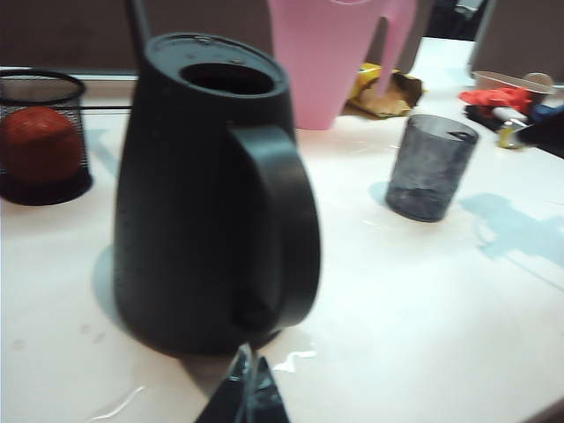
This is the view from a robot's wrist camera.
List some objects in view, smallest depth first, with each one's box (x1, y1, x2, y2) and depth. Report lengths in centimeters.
black kettle: [114, 0, 320, 355], 21.1 cm
red ball: [0, 107, 82, 185], 33.6 cm
black mesh pen holder: [0, 70, 93, 205], 34.1 cm
gray plastic cup: [385, 115, 479, 222], 40.6 cm
pink plastic pitcher: [268, 0, 417, 130], 55.1 cm
yellow snack bag: [348, 63, 423, 118], 79.1 cm
red cloth: [458, 87, 531, 115], 86.4 cm
beige plastic bowl: [472, 71, 556, 103], 97.2 cm

